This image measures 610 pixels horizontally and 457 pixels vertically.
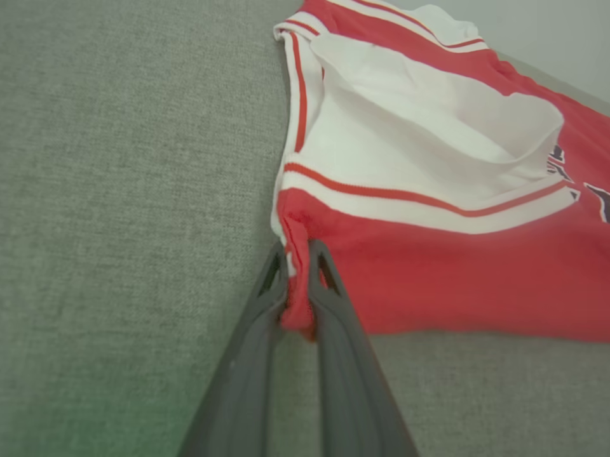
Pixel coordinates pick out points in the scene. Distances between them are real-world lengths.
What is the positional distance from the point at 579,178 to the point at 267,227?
0.234 meters

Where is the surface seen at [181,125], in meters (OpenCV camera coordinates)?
(-0.052, -0.044, 0.129)

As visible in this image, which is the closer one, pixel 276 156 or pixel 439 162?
pixel 276 156

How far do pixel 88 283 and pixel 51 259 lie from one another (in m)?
0.014

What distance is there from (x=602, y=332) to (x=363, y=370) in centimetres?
18.0

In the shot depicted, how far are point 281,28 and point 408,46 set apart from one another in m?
0.099

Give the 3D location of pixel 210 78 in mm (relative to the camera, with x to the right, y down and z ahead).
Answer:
(-46, -73, 149)

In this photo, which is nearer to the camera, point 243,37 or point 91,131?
point 91,131

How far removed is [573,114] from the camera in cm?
27.2

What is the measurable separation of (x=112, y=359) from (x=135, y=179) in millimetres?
63

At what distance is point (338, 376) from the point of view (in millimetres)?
62

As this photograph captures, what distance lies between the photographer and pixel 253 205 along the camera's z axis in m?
0.122

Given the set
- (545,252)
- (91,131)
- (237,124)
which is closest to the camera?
(91,131)

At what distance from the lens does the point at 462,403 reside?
0.117 meters

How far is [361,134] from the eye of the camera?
16.1 cm

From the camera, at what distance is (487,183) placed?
175 millimetres

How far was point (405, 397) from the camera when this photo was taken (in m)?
0.110

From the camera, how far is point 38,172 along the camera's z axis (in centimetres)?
10.1

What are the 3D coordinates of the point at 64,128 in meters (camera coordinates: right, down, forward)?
(-0.091, -0.038, 0.112)

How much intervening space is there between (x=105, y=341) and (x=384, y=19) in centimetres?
26.5

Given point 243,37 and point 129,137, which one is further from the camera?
point 243,37

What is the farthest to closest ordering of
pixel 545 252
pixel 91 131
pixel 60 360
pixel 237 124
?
pixel 545 252
pixel 237 124
pixel 91 131
pixel 60 360

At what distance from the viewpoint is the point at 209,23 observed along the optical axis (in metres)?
0.173
